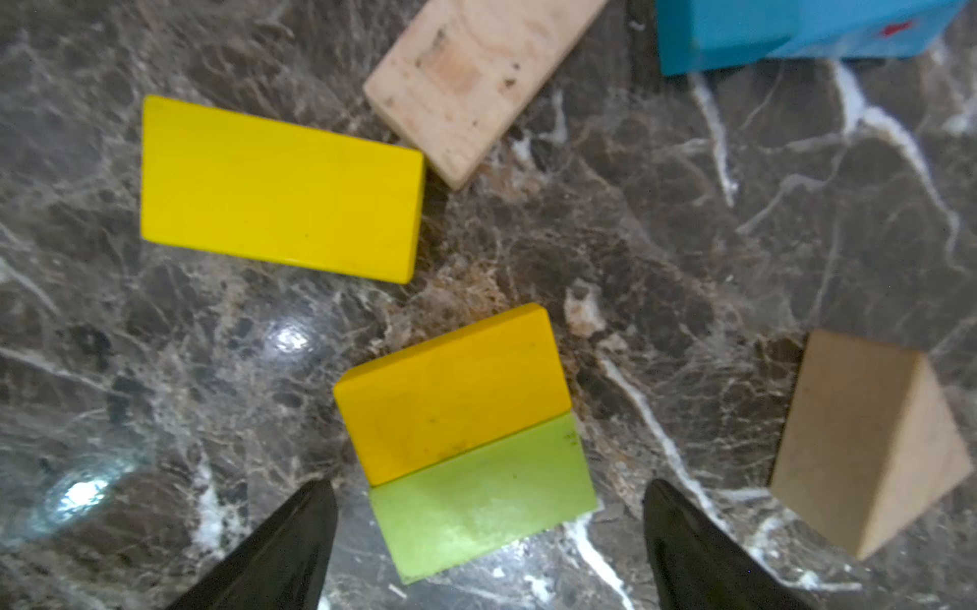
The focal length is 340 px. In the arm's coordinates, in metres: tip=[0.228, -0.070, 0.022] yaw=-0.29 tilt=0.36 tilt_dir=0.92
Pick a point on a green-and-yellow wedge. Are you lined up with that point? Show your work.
Green-and-yellow wedge: at (464, 449)
Going straight down, the gripper lands at: (484, 494)
Offset right in the image ≈ -0.005 m
Offset up in the image ≈ 0.013 m
Image right, in the arm's axes = (cos(yaw), sin(yaw)) = (cos(-0.29), sin(-0.29)) = (0.958, -0.286)
Image up, in the arm's axes = (-sin(yaw), cos(yaw)) = (0.286, 0.958)
Move = offset right × image right + offset up × image up = -0.005 × (0.958, -0.286) + 0.013 × (0.286, 0.958) = (-0.001, 0.014) m
Goal = tip + move = (0.228, -0.070) + (-0.001, 0.014) = (0.227, -0.056) m
Distance to move = √((-0.001)² + 0.014²) = 0.014 m
Lined up (within 0.02 m)? 0.014 < 0.02, so yes
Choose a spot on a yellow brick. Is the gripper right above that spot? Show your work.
Yellow brick: at (280, 189)
Going straight down, the gripper lands at: (484, 494)
Offset right in the image ≈ -0.047 m
Offset up in the image ≈ 0.077 m
Image right, in the arm's axes = (cos(yaw), sin(yaw)) = (cos(-0.29), sin(-0.29)) = (0.958, -0.286)
Image up, in the arm's axes = (-sin(yaw), cos(yaw)) = (0.286, 0.958)
Move = offset right × image right + offset up × image up = -0.047 × (0.958, -0.286) + 0.077 × (0.286, 0.958) = (-0.023, 0.087) m
Goal = tip + move = (0.228, -0.070) + (-0.023, 0.087) = (0.205, 0.017) m
Distance to move = √((-0.023)² + 0.087²) = 0.090 m
Lined up (within 0.02 m)? 0.090 ≥ 0.02, so no
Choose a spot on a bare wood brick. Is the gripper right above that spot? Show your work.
Bare wood brick: at (471, 74)
Going straight down, the gripper lands at: (484, 494)
Offset right in the image ≈ -0.003 m
Offset up in the image ≈ 0.102 m
Image right, in the arm's axes = (cos(yaw), sin(yaw)) = (cos(-0.29), sin(-0.29)) = (0.958, -0.286)
Image up, in the arm's axes = (-sin(yaw), cos(yaw)) = (0.286, 0.958)
Move = offset right × image right + offset up × image up = -0.003 × (0.958, -0.286) + 0.102 × (0.286, 0.958) = (0.026, 0.099) m
Goal = tip + move = (0.228, -0.070) + (0.026, 0.099) = (0.254, 0.029) m
Distance to move = √(0.026² + 0.099²) = 0.102 m
Lined up (within 0.02 m)? 0.102 ≥ 0.02, so no
